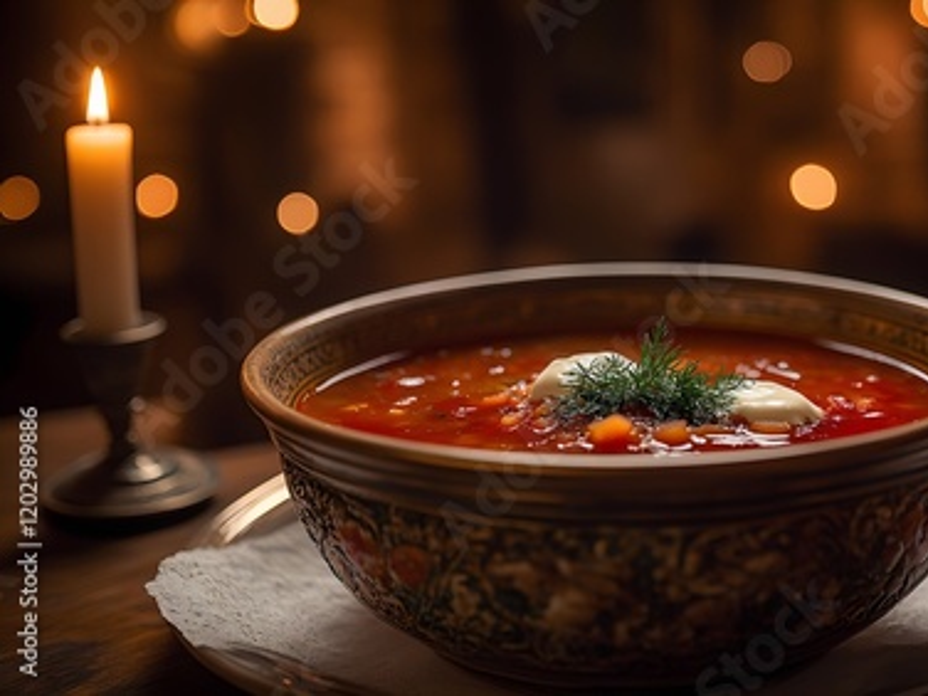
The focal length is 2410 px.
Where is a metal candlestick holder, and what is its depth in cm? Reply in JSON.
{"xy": [124, 455], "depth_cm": 74.3}
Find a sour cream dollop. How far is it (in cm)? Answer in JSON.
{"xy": [744, 398], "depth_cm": 62.0}
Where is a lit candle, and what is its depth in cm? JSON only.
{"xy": [102, 218], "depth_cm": 74.4}
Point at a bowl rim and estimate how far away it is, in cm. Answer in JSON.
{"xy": [625, 462], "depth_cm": 53.6}
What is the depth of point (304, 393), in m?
0.66
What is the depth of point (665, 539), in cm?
54.2
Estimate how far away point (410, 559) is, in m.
0.56
